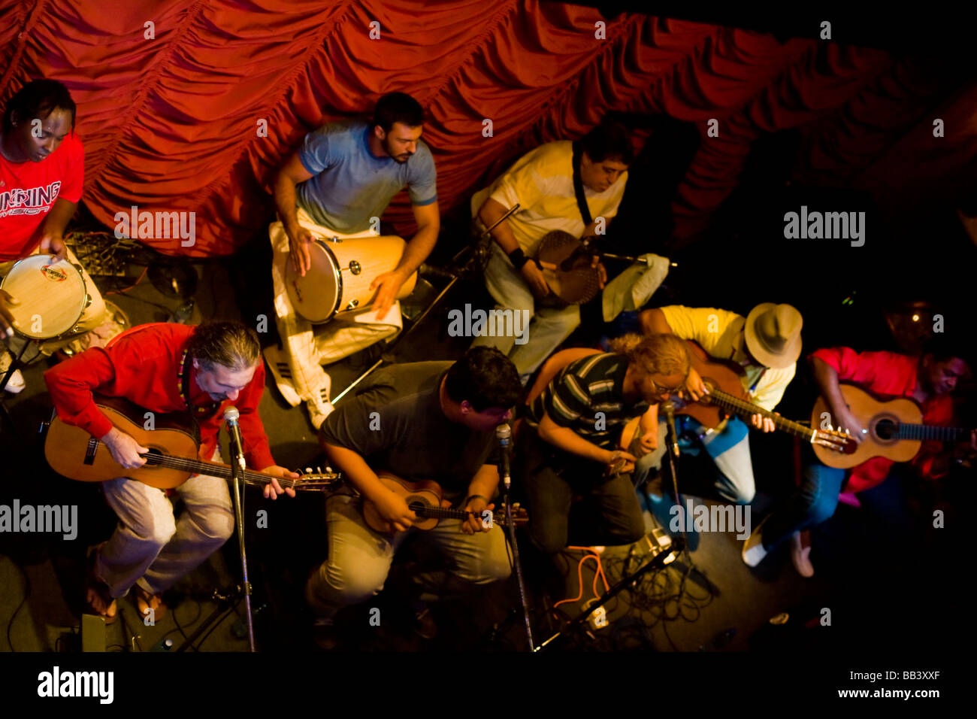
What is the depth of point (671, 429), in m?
4.102
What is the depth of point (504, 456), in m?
2.900
